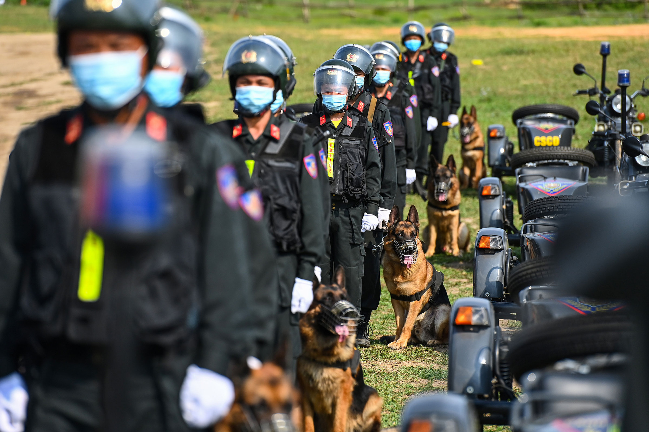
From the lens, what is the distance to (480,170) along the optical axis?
91.3ft

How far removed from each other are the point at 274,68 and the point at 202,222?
11.6 ft

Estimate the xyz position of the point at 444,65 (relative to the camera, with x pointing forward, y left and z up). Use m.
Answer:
(27.92, -2.22, 2.80)

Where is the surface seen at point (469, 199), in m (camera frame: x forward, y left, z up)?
(26.67, -2.57, 0.30)

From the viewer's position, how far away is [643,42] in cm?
5231

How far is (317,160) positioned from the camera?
29.1 ft

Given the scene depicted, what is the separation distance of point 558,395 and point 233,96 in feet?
13.2

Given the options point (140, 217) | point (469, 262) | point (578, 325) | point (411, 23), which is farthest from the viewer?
point (411, 23)

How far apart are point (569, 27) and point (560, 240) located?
62.9 meters

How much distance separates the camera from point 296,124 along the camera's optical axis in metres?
8.74

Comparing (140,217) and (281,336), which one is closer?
(140,217)

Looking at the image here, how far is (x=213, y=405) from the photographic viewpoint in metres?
4.61

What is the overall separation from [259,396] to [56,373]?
28.6 inches

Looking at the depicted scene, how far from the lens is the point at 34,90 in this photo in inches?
1869

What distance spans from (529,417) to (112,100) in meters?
1.83

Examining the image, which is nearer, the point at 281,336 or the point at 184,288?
the point at 184,288

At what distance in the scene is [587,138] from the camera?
106ft

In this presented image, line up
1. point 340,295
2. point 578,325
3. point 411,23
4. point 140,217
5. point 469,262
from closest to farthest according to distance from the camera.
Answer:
point 140,217 → point 578,325 → point 340,295 → point 469,262 → point 411,23

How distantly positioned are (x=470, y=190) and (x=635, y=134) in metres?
8.56

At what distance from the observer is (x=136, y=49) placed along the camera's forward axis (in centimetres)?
484

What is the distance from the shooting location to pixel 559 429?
5.07m

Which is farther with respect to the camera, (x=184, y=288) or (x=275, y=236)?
(x=275, y=236)

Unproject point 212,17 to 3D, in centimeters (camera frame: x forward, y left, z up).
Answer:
(7900, 590, 1044)
